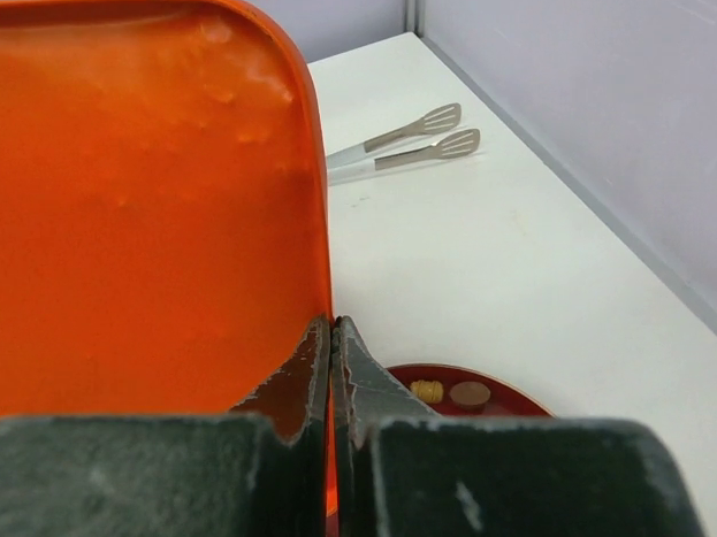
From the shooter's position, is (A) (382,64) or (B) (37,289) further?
(A) (382,64)

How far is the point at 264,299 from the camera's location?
0.488 feet

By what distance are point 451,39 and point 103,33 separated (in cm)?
78.5

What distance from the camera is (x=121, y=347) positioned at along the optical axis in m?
0.162

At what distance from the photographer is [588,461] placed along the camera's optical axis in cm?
3.3

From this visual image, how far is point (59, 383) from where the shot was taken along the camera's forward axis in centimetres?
17.1

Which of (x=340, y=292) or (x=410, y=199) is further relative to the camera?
(x=410, y=199)

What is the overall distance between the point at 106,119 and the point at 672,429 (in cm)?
52.2

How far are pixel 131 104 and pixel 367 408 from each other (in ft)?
0.324

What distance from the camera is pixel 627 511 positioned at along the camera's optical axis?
1.21 inches

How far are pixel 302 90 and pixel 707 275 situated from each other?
566mm

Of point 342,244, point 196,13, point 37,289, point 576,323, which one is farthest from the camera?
point 342,244

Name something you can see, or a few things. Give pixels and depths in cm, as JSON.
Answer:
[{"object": "lid", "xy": [82, 199], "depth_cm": 13.8}]

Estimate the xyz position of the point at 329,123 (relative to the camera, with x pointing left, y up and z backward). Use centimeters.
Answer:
(4.4, 21.6, -74.2)

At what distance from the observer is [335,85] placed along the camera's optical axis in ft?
2.609

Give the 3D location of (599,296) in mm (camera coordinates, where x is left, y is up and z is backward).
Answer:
(-259, -30, -548)

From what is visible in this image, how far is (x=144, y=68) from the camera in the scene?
0.120 m

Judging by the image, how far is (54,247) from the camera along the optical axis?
14.6 cm
